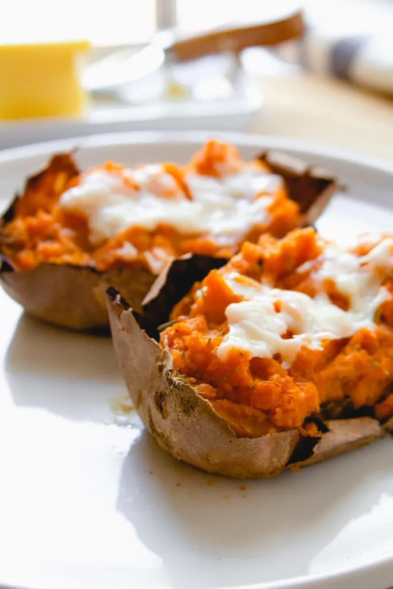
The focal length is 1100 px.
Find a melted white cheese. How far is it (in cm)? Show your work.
Pixel: (171, 209)
Edges: (60, 203), (270, 202)
Apparent span = √((270 - 60)² + (203 - 202)²) = 210 px
Actual span ≈ 9.2 cm
Depth = focal length × actual span / apparent span = 1100 × 9.2 / 210 = 48.2 cm
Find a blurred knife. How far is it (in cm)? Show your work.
Pixel: (184, 51)
Edges: (81, 77), (302, 21)
Apparent span = √((302 - 81)² + (77 - 21)²) = 228 px
Actual span ≈ 14.8 cm
Depth = focal length × actual span / apparent span = 1100 × 14.8 / 228 = 71.4 cm
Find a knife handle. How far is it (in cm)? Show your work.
Pixel: (239, 38)
Edges: (171, 52), (304, 25)
Apparent span = √((304 - 171)² + (52 - 25)²) = 136 px
Actual span ≈ 8.7 cm
Depth = focal length × actual span / apparent span = 1100 × 8.7 / 136 = 70.4 cm
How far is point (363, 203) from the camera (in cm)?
56.5
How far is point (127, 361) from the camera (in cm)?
40.6
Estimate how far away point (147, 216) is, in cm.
47.2
